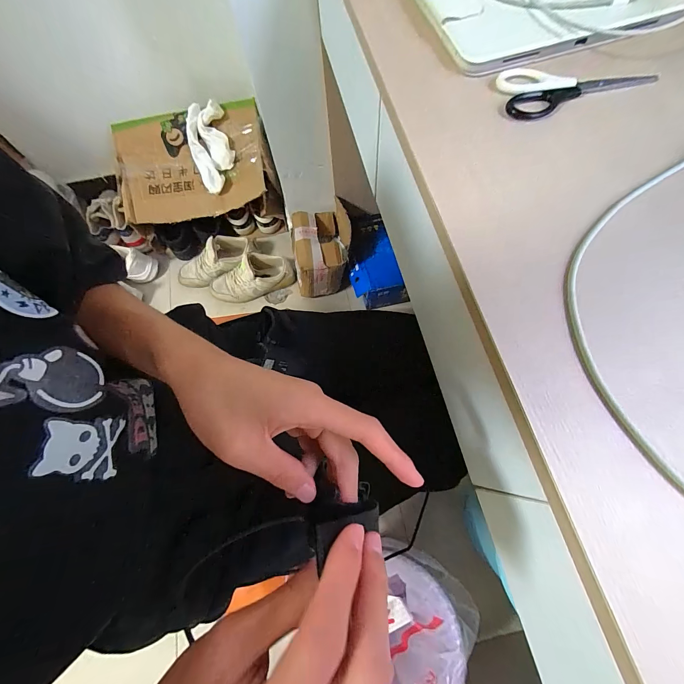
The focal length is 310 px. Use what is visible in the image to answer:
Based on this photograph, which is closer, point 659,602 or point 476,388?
point 476,388

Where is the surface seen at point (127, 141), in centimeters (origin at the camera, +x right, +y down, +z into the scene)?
(-64.4, -60.1, 94.3)

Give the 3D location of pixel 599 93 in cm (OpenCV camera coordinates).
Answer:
(22.4, -21.6, 27.3)

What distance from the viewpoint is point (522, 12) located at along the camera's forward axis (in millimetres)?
294

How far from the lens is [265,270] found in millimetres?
1032

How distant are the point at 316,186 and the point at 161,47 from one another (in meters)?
0.58

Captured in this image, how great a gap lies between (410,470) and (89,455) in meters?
0.22

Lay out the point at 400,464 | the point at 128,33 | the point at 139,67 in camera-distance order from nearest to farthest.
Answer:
1. the point at 400,464
2. the point at 128,33
3. the point at 139,67

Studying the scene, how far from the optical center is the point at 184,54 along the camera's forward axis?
884mm

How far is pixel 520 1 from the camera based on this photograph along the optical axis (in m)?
0.30

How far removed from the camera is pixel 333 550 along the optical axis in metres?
0.14

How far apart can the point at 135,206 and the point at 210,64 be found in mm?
449

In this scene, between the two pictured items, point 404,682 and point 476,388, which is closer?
point 476,388

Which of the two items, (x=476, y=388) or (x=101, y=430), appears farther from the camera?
(x=476, y=388)

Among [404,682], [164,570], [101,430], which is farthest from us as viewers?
[404,682]

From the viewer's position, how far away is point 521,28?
0.29 meters

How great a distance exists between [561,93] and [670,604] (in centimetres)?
100.3

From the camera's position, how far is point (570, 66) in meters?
0.29

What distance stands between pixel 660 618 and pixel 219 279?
1364 millimetres

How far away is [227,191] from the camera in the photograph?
3.183 ft

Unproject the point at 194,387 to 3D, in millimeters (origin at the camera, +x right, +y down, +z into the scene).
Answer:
(-90, 27, 192)

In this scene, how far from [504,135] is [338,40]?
0.48 meters

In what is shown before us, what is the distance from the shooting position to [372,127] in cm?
71.3
